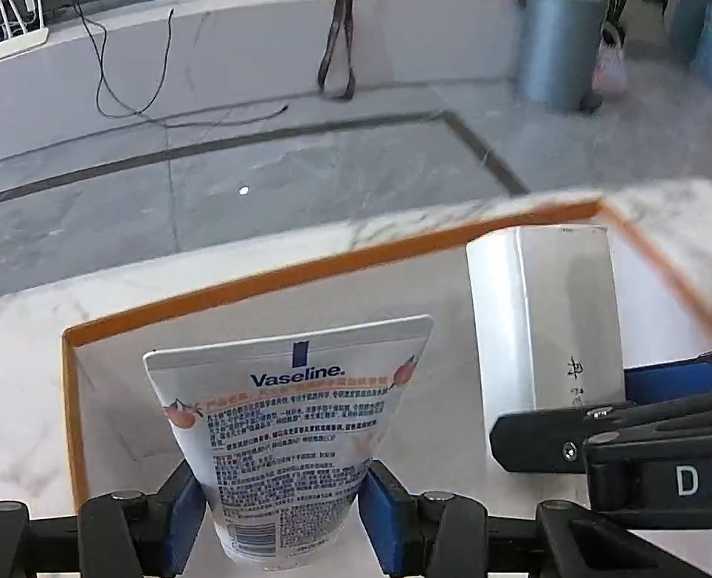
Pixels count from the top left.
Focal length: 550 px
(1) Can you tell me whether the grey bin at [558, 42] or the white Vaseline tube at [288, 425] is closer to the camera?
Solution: white Vaseline tube
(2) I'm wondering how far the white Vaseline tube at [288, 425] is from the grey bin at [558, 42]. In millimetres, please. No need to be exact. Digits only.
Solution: 1637
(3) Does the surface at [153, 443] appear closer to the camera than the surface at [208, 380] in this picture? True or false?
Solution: False
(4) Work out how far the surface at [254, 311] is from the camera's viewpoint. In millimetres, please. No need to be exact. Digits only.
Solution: 243
